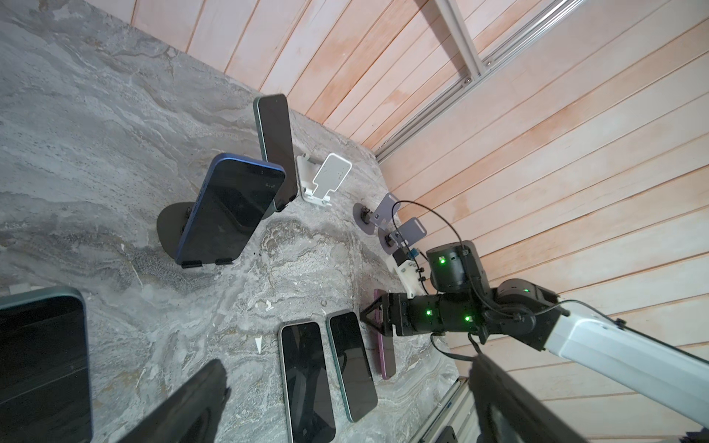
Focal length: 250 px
Query: With 12 o'clock as straight ahead, which is closer to the direction of the small grey round-based stand at (173, 216) for a viewer at the camera looking where it looks: 9 o'clock or 3 o'clock?
Result: 9 o'clock
Query: If the gripper moves left in the camera's view, relative to the dark phone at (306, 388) is it heading away from it or toward it?
Result: Toward it
Query: Which direction, right or left, do you sweep the dark phone to get it farther from the gripper, as the camera sees it?
Result: Left
